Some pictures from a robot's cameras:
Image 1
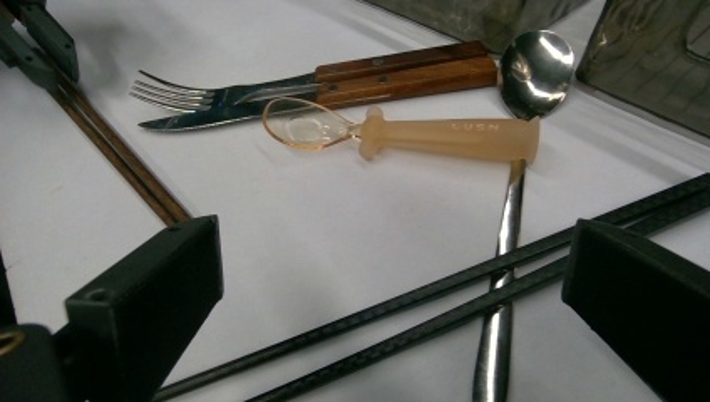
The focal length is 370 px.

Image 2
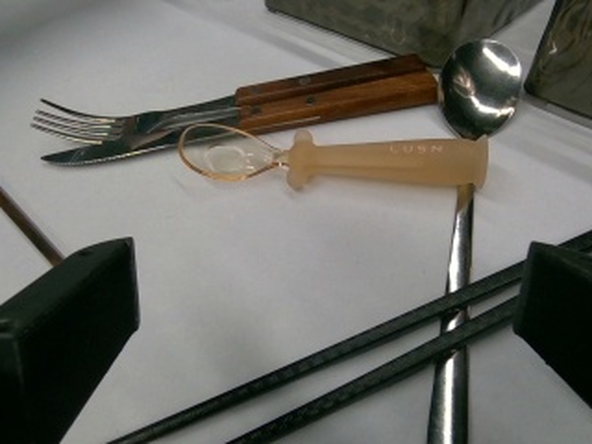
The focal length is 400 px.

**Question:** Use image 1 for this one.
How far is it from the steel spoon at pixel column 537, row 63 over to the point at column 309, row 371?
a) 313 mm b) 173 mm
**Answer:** b)

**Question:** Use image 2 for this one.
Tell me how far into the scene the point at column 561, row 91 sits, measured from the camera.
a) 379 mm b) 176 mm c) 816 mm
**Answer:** b)

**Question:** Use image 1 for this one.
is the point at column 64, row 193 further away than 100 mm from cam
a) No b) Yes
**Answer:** b)

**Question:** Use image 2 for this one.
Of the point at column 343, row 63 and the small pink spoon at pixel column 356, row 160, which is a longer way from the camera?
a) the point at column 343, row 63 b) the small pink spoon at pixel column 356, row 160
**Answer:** a)

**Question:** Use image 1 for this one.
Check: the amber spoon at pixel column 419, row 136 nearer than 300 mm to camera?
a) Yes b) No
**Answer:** a)

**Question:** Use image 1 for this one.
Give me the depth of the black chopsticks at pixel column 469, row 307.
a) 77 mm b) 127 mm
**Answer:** b)

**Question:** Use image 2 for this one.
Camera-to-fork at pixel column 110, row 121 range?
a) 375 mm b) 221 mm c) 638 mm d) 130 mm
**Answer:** b)

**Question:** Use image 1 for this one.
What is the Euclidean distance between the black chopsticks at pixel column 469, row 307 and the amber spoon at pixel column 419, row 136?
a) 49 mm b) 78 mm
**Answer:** b)

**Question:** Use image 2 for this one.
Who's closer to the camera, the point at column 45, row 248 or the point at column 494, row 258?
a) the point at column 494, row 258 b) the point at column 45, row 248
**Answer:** a)

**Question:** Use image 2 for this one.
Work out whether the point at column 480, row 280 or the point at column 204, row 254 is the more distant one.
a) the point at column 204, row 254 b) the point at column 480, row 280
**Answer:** a)

